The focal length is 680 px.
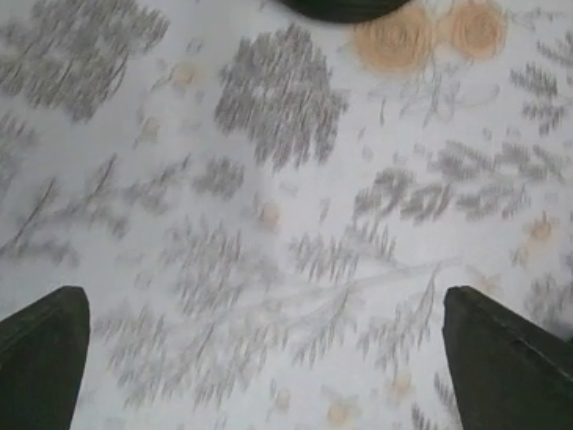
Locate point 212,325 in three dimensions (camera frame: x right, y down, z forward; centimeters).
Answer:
(-3.3, 4.9, 30.1)

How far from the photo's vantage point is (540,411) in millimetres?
97

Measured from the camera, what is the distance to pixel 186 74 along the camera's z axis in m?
0.295

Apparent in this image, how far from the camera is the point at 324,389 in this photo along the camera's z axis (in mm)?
310

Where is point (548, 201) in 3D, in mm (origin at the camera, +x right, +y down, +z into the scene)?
(126, -6, 326)

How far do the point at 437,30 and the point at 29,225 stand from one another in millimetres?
203

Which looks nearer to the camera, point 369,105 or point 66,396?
point 66,396

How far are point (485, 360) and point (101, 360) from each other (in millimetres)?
211

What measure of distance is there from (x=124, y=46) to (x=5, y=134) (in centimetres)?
6.3

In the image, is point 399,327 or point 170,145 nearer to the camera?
point 170,145

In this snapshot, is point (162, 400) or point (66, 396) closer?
point (66, 396)

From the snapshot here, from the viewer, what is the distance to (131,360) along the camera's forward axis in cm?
29.5

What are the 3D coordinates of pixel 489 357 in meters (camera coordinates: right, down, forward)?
(0.036, 0.025, 0.120)

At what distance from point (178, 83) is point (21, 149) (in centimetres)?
7.2

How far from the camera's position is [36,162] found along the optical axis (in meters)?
0.285

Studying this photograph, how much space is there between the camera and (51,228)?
0.942ft

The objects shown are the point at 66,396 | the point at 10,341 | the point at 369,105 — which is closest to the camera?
the point at 10,341

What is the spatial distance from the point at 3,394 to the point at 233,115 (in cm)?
21.1

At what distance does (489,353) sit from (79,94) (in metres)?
0.222

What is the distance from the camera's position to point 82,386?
292mm

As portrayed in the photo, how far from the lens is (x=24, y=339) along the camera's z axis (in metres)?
0.110

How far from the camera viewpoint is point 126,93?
0.291 meters

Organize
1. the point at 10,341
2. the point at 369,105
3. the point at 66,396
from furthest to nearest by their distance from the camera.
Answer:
the point at 369,105
the point at 66,396
the point at 10,341
